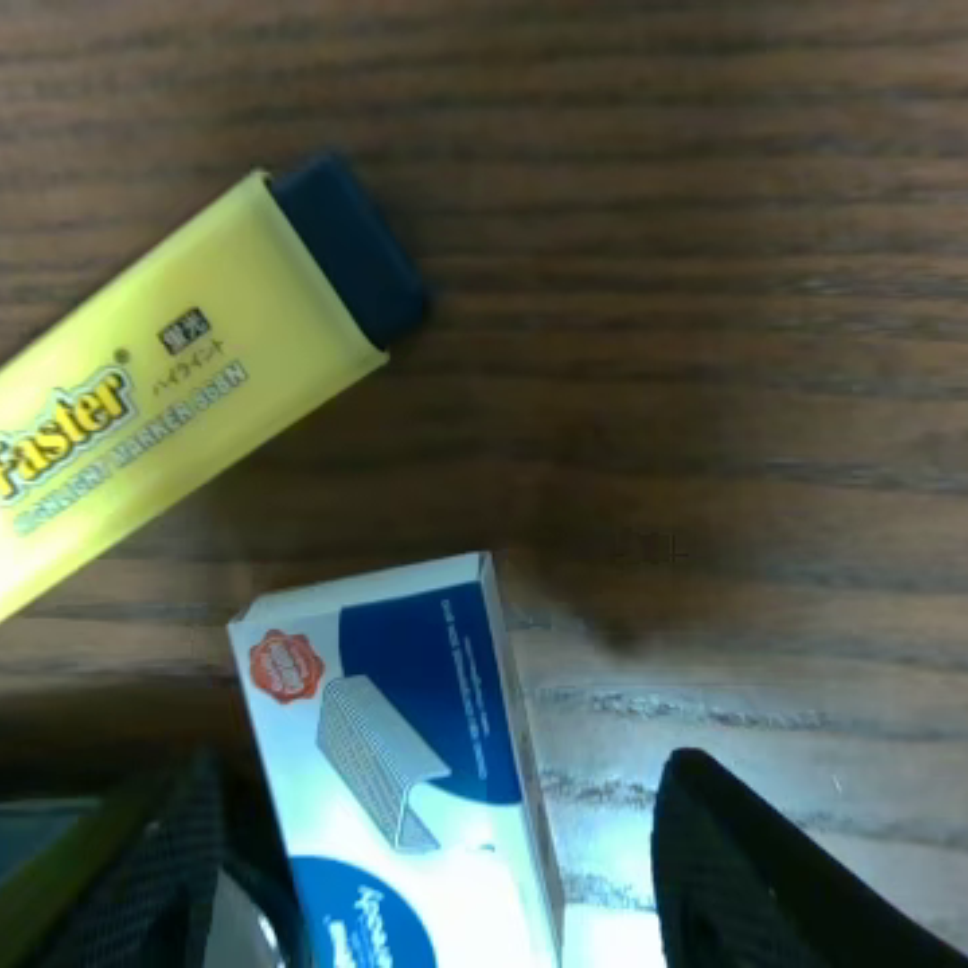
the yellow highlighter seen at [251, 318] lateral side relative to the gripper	Left
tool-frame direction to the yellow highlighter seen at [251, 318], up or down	Up
